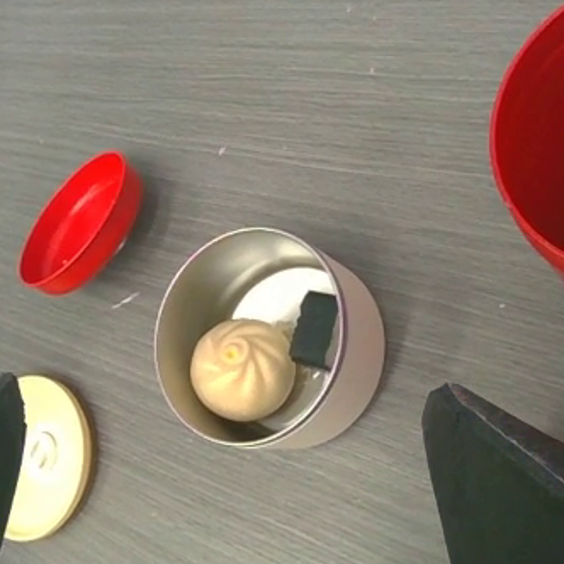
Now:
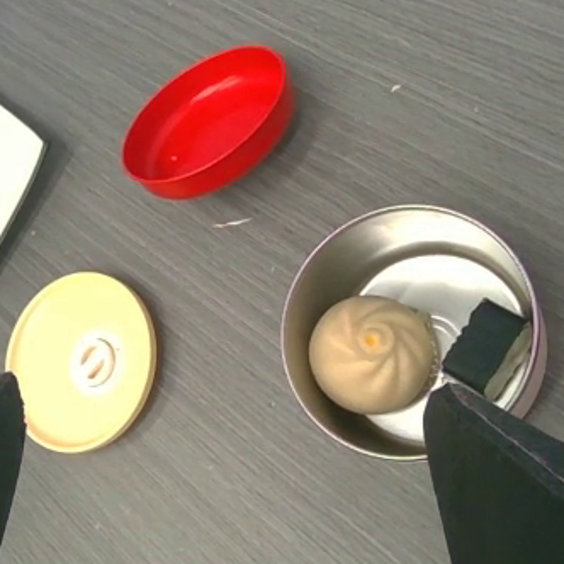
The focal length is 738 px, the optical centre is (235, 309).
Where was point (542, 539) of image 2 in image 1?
on the gripper
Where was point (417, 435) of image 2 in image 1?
[304, 427]
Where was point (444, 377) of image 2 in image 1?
[311, 370]
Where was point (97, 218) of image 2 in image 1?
[22, 332]
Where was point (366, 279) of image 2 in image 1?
[230, 311]
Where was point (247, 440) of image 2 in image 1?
[177, 479]
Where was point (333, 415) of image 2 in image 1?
[227, 428]
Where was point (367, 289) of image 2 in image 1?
[235, 317]
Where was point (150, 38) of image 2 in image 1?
[32, 173]
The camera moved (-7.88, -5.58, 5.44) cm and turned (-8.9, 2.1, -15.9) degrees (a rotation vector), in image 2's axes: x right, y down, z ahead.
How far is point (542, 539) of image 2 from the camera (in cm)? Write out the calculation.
Same point in image 1: it moves with the camera, so can't triangulate
Depth by eye ≈ 9.4 cm
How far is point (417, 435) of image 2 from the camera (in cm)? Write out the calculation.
Same point in image 1: (304, 427)
Lens distortion: small
Corrected for the turn = (304, 427) rotated by (8.9, -2.1, 15.9) degrees = (258, 323)
Disparity in x = 258 − 417 = -159 px
Pixels from centre = 258 − 235 = 23 px
Depth = (focal length × move right − pixels from centre × move ahead) / disparity = (738 × (-7.88) − 23 × 5.44) / (-159) = (-5815.44 − 125.12) / (-159) = -5940.56 / (-159) = 37.4 cm
